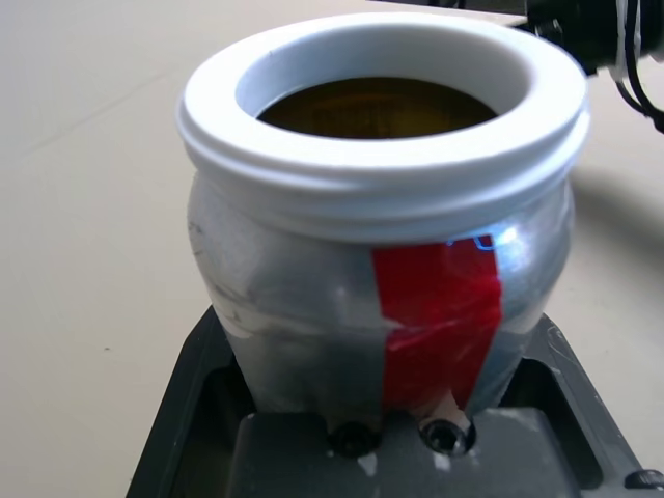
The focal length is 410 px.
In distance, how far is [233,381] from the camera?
80 millimetres

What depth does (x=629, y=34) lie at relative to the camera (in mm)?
246

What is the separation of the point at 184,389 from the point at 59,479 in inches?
6.72

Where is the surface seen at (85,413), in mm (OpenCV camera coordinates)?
(-126, 83, 209)

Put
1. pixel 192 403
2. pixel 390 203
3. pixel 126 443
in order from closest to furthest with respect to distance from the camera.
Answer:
pixel 390 203 → pixel 192 403 → pixel 126 443

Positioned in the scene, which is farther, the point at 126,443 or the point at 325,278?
the point at 126,443

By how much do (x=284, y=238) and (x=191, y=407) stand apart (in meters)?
0.04

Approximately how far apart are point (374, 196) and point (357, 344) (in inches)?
0.82

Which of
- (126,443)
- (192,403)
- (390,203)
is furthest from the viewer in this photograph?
(126,443)

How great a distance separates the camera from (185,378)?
3.00 inches

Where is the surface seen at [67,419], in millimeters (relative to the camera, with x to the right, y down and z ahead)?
(-134, 85, 207)

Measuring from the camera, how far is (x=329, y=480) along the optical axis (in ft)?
0.17

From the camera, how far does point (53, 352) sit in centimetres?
23.4

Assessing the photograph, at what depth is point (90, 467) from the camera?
0.19 metres

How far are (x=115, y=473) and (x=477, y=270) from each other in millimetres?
206

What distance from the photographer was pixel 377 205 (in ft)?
0.15

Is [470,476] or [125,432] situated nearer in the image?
[470,476]

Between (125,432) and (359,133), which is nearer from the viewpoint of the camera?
(359,133)

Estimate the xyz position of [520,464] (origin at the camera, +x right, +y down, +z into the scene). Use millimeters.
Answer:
(25, 28, 54)

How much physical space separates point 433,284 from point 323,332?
16 mm

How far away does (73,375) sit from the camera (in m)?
0.22

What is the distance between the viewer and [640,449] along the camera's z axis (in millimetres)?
194
